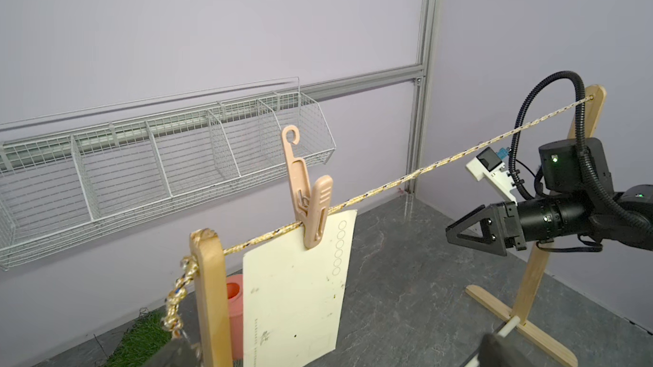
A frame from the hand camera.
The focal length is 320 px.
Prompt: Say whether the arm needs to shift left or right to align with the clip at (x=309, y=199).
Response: Left

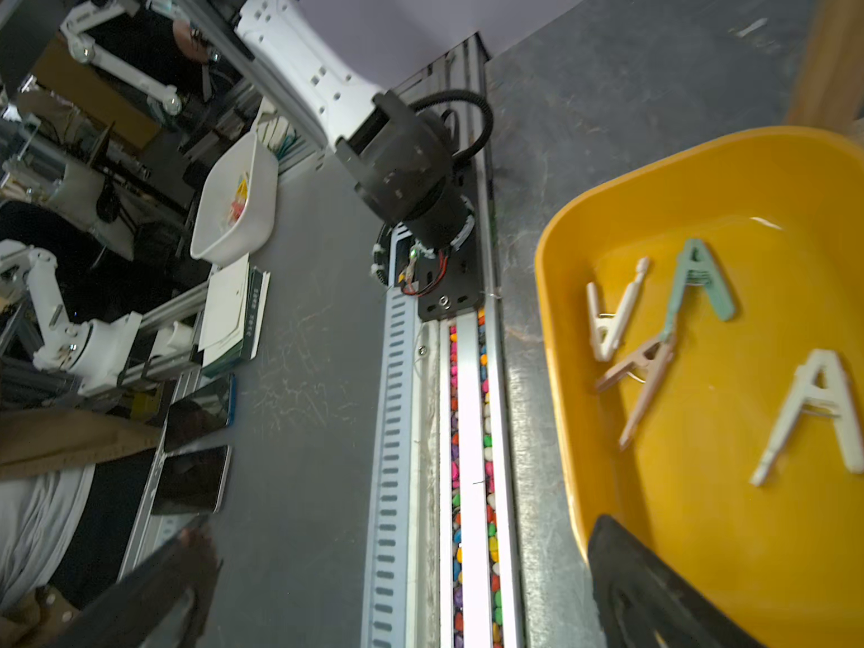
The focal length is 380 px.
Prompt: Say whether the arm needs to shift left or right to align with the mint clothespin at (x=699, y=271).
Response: Right

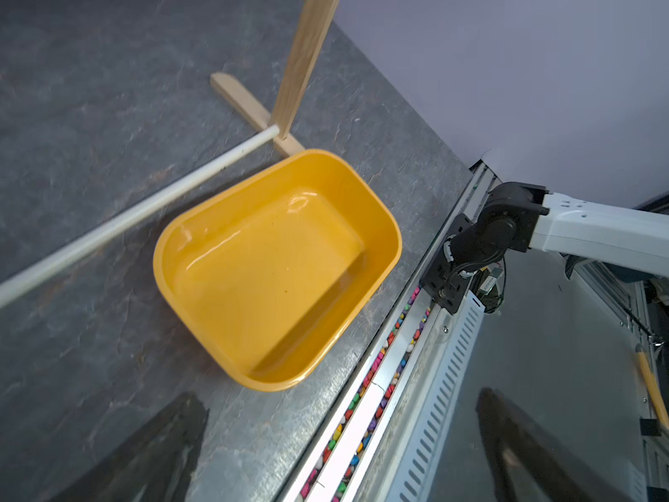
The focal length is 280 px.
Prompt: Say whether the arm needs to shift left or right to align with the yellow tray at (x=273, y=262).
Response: Left

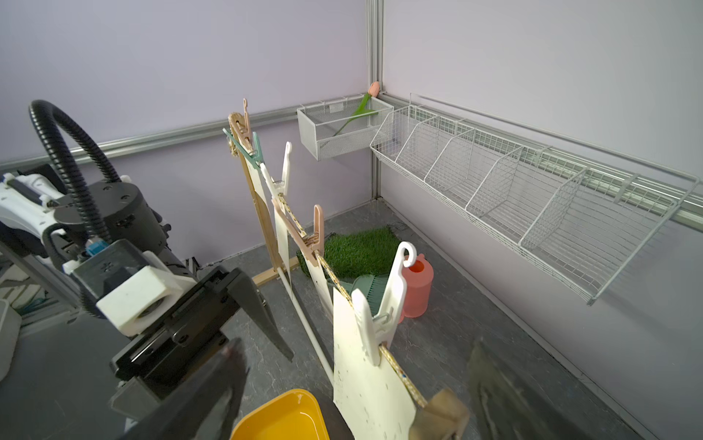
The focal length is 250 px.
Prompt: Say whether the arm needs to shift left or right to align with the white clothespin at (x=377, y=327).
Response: Right

